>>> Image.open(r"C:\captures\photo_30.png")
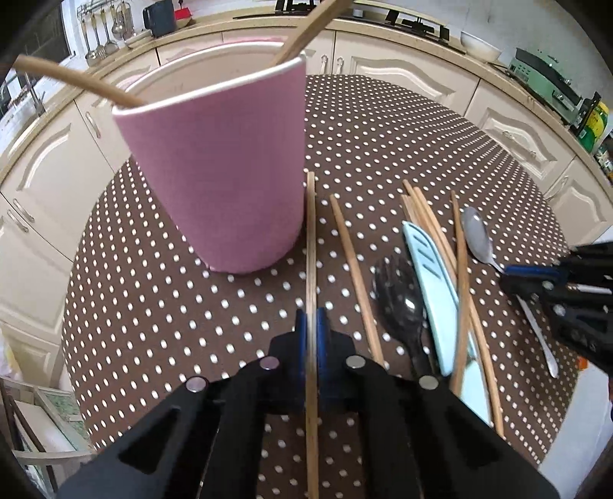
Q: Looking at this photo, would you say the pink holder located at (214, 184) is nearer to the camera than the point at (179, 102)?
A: nope
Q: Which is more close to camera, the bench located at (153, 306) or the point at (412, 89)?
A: bench located at (153, 306)
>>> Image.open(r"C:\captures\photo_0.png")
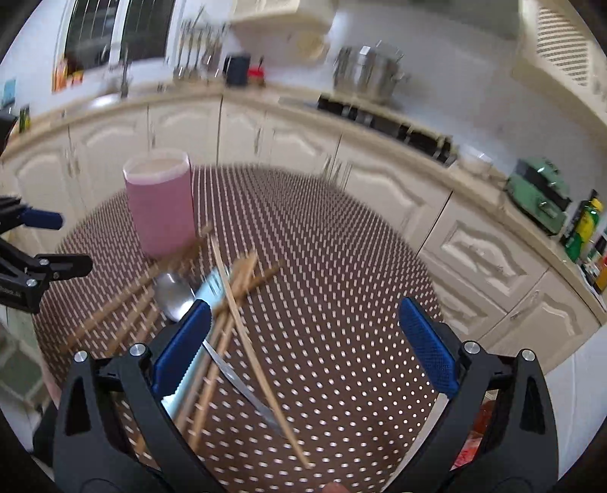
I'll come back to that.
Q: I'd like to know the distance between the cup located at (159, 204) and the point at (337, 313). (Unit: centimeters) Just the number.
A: 22.4
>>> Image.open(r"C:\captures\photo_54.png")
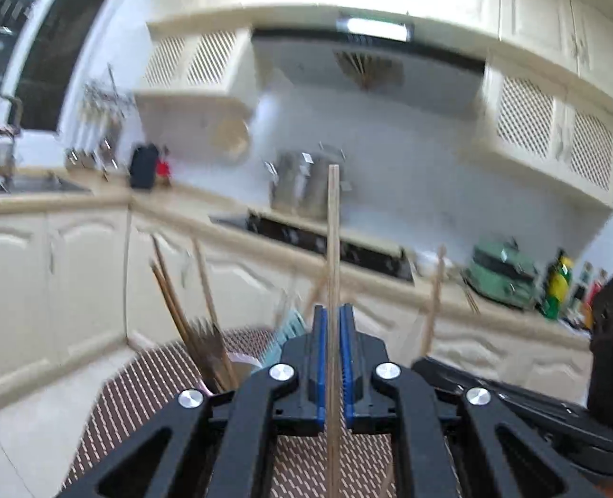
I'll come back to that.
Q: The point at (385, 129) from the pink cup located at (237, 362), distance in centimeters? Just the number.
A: 126.8
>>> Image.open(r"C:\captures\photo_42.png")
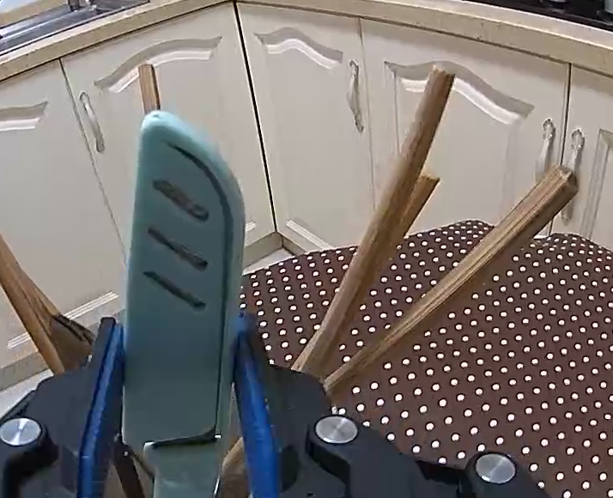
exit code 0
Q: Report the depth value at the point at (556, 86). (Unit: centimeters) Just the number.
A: 61.0
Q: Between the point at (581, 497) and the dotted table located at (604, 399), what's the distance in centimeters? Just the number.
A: 6.9
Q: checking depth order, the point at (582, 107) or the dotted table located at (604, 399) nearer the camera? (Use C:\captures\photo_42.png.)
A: dotted table located at (604, 399)
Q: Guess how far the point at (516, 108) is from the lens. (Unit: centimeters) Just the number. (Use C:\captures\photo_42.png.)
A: 67.9
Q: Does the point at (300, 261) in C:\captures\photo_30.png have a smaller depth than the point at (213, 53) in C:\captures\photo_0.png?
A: yep
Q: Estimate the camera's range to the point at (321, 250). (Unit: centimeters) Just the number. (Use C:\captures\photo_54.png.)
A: 93.5
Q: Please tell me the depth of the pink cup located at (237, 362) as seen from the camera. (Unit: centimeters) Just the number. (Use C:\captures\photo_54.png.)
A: 26.9
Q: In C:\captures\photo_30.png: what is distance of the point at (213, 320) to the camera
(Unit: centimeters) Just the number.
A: 12.2
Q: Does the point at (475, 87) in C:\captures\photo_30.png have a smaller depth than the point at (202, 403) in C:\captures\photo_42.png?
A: nope
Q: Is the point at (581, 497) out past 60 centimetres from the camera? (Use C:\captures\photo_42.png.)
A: nope
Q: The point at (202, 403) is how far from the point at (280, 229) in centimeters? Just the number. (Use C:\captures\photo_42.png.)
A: 134.2
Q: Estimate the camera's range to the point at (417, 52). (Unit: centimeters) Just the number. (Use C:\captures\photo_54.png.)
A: 73.7
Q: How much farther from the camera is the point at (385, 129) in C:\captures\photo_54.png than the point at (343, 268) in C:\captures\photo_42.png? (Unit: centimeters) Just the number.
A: 84.7
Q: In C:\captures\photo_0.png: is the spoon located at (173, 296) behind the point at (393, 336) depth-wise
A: nope
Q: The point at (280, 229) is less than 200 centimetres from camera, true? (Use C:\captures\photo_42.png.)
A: yep
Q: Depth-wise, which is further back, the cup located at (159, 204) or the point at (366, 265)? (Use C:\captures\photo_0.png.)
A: point at (366, 265)
